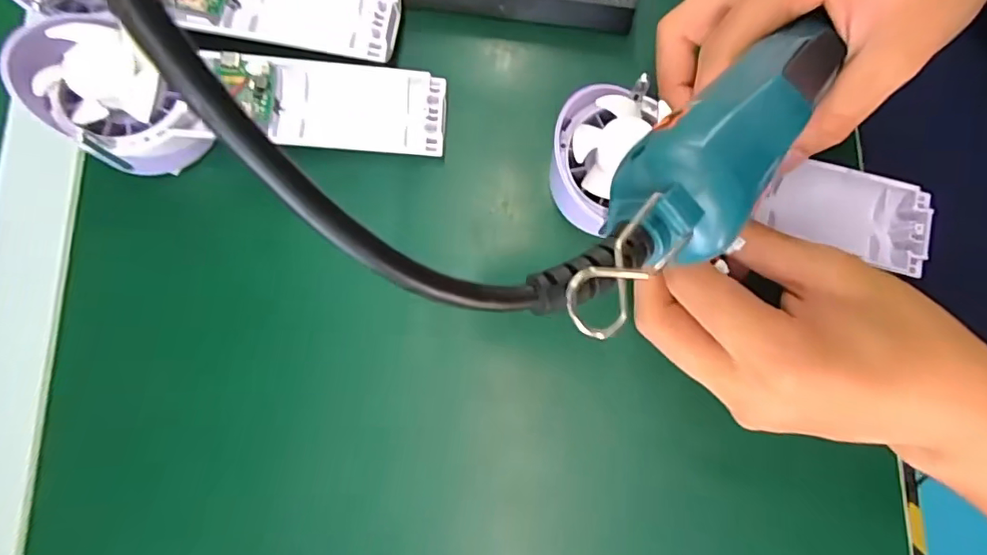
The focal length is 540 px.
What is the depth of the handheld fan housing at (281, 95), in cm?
24.4
